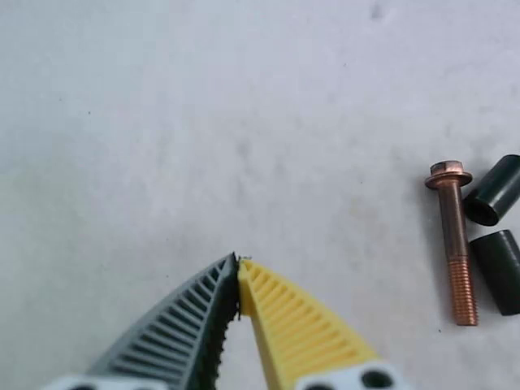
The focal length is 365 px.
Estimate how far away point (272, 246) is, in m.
0.18
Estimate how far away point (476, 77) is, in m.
0.20
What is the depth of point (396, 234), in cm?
17.5
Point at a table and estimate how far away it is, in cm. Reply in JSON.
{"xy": [204, 122], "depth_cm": 20.5}
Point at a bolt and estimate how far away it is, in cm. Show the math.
Location: (454, 245)
Endpoints: (447, 161), (453, 317)
Span in pixels = √((453 - 447)² + (317 - 161)²) = 156 px
Physical span ≈ 7.1 cm
Distance from the camera = focal length × physical span / span in pixels = 365 × 7.1 / 156 = 16.6 cm
